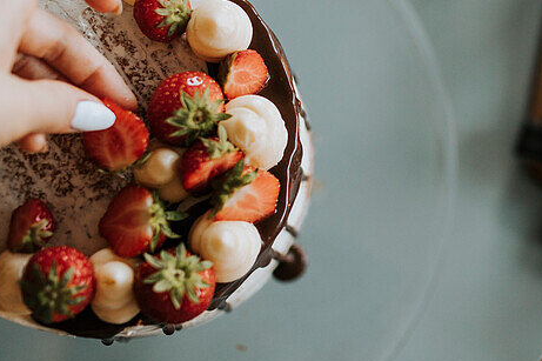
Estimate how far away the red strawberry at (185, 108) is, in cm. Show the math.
Edges: (146, 115), (225, 115)
Real span ~ 3.7 cm
Span in the image = 225 - 146 = 79 px
Focal length ~ 1220 px
Depth = focal length * real span / span in the image = 1220 * 3.7 / 79 = 57.1 cm
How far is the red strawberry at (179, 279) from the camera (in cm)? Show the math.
Edges: (179, 244), (179, 324)
Real span ~ 3.7 cm
Span in the image = 324 - 244 = 80 px
Depth = focal length * real span / span in the image = 1220 * 3.7 / 80 = 56.4 cm
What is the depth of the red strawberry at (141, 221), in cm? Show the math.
Edges: (120, 190), (178, 237)
Real span ~ 3.5 cm
Span in the image = sqrt((178 - 120)**2 + (237 - 190)**2) = 75 px
Depth = focal length * real span / span in the image = 1220 * 3.5 / 75 = 56.9 cm
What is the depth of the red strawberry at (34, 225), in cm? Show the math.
Edges: (31, 197), (31, 253)
Real span ~ 2.7 cm
Span in the image = 253 - 197 = 56 px
Depth = focal length * real span / span in the image = 1220 * 2.7 / 56 = 58.8 cm
